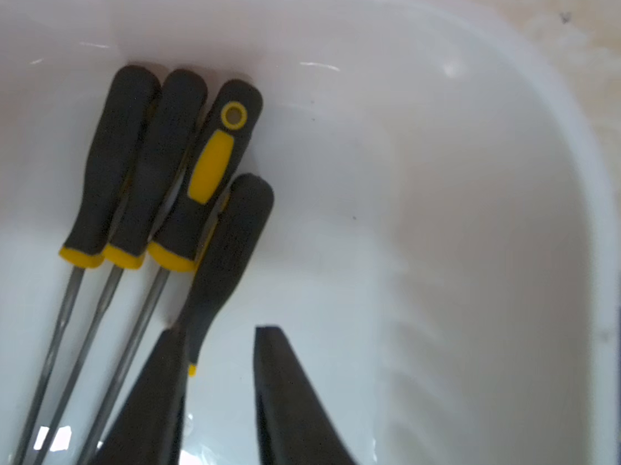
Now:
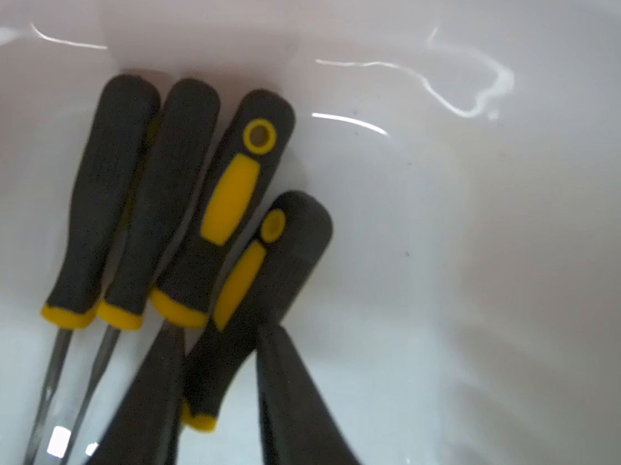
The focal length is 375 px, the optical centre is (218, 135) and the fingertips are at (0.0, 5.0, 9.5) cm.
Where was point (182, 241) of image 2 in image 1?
[174, 201]
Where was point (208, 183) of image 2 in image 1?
[194, 153]
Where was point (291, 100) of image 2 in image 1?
[260, 86]
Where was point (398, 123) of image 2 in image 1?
[344, 108]
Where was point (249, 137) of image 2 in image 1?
[226, 116]
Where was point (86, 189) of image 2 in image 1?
[98, 156]
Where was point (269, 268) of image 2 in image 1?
[227, 233]
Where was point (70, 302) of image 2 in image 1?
[83, 244]
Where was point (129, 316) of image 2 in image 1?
[131, 257]
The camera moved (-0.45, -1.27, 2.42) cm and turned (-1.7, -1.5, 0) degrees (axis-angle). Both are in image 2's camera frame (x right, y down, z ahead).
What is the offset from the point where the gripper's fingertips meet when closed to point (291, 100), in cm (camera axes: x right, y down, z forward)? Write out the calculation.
In image 1: (260, 86)
Lens distortion: small, but non-square pixels can throw off triangulation
Estimated depth ≈ 10.4 cm
Right of the camera = (x - centre x) · depth / focal length = (291 - 218) · 10.4 / 375 = 2.0 cm
Down from the camera = (y - centre y) · depth / focal length = (100 - 135) · 10.4 / 375 = -1.0 cm
From the fingertips = (right, down, depth) - fingertips = (2.0, -1.0, 10.4) - (0.0, 5.0, 9.5) = (2.0, -6.0, 0.9) cm
Would closing now pinch that exact spot? no
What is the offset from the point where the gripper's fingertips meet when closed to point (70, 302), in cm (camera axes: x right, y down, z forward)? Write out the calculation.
In image 1: (83, 244)
Lens distortion: small
Without the rotation = (83, 244) rotated by (1.7, 1.5, 0) degrees = (95, 231)
Disparity in y = 231 - 302 = -71 px
Pixels from centre = 231 - 135 = 96 px
Depth = (focal length · move down - pixels from centre · move ahead) / disparity = (375 · (-1.27) - 96 · 2.42) / (-71) = (-476.25 - 232.32) / (-71) = -708.57 / (-71) = 10.0 cm
Right of the camera ≈ -4.0 cm
Down from the camera ≈ 4.2 cm
From the fingertips = (right, down, depth) - fingertips = (-4.0, 4.2, 10.0) - (0.0, 5.0, 9.5) = (-4.0, -0.8, 0.5) cm
Would closing now pinch that exact spot? maybe
